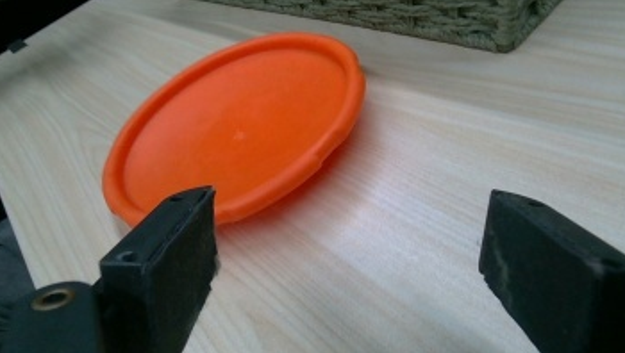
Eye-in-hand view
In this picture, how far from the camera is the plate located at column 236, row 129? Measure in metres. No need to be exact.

0.22

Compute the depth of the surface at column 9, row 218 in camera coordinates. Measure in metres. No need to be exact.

0.25

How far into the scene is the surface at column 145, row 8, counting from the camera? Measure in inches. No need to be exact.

18

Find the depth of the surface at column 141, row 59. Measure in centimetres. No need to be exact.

36

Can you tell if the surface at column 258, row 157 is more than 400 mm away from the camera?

no

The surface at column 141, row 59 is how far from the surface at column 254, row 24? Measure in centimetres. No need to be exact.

12

